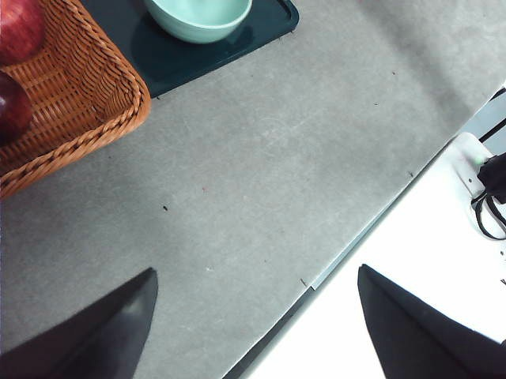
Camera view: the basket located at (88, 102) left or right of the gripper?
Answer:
Left
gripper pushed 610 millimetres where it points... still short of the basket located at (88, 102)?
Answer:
No
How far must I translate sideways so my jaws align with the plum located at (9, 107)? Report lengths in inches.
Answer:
Left 7.4 inches
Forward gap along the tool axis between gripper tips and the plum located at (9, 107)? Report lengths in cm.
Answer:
16.9 centimetres
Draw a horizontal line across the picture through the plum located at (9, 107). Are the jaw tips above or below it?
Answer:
Below
